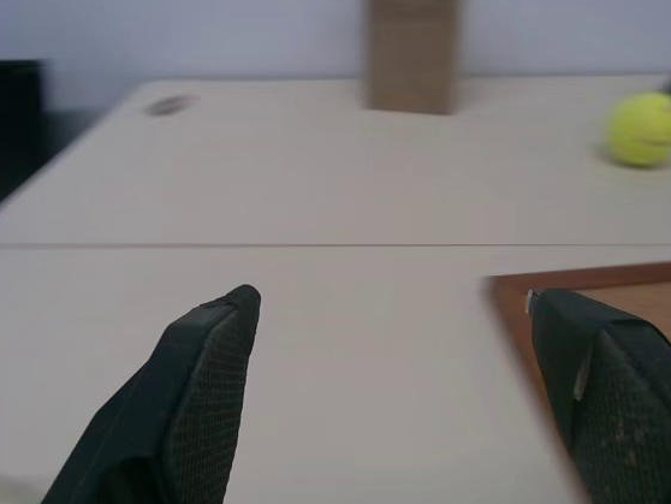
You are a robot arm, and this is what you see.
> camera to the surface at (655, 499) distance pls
6.0cm
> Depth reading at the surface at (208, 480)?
7.1cm
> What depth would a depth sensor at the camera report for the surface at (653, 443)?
6.0cm
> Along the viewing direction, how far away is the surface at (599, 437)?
7.1cm
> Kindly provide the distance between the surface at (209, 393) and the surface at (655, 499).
6.4cm
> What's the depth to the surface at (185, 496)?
6.3cm
